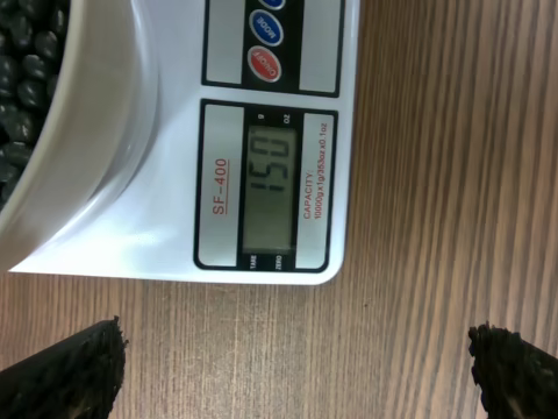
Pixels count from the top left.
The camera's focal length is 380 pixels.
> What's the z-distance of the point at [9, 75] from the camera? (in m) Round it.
It's 0.12 m away.
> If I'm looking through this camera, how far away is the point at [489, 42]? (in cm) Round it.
Roughly 16 cm from the viewpoint.
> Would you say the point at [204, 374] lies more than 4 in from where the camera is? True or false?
True
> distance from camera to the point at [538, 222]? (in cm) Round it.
Around 17 cm.
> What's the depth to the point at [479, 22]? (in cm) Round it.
Somewhere near 16 cm.
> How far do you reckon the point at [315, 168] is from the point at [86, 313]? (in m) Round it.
Straight line: 0.13 m.
